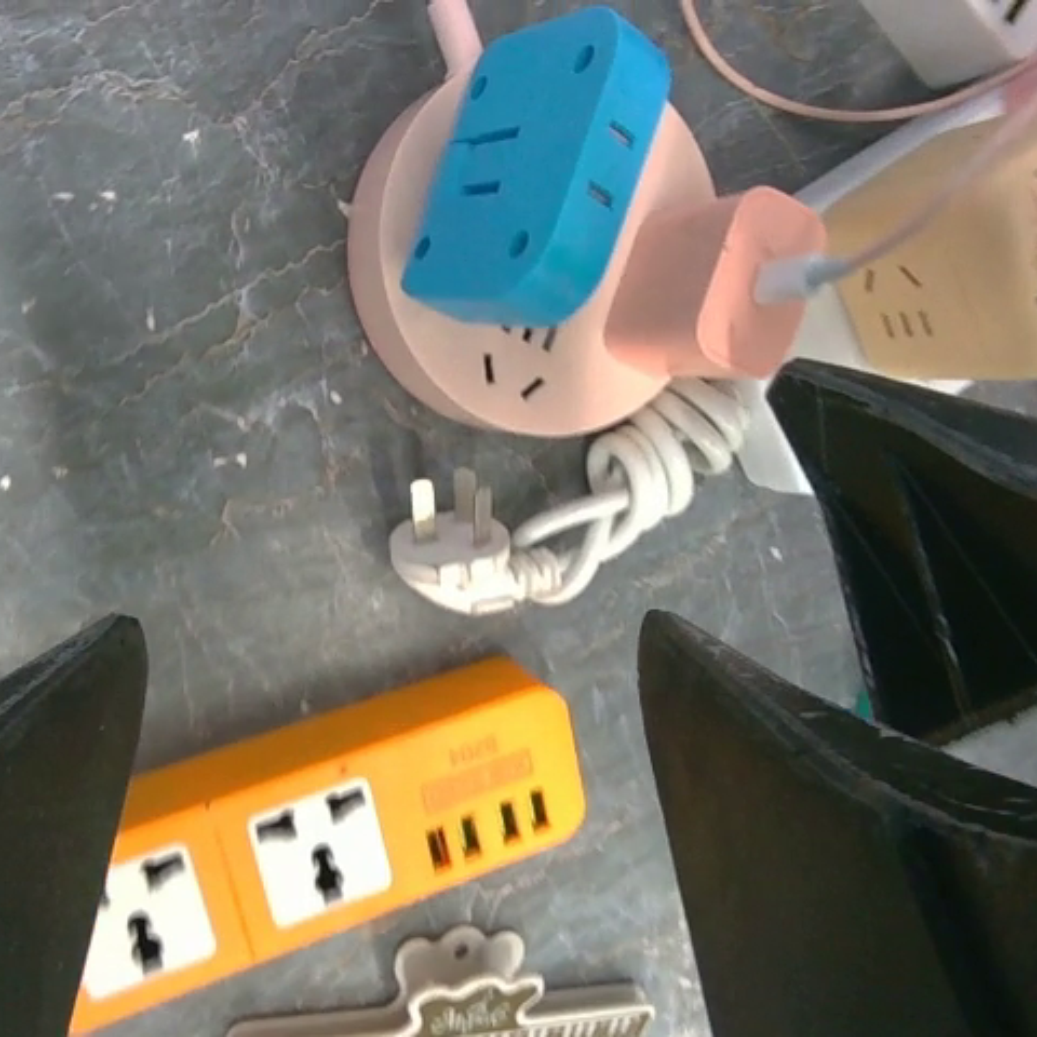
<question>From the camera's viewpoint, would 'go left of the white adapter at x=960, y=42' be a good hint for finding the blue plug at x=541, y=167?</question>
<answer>yes</answer>
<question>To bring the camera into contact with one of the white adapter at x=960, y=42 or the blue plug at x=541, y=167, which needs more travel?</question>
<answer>the white adapter</answer>
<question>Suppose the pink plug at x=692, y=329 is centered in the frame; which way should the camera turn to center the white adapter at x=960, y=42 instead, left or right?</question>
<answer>right</answer>
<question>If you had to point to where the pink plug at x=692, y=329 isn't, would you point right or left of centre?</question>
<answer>left</answer>
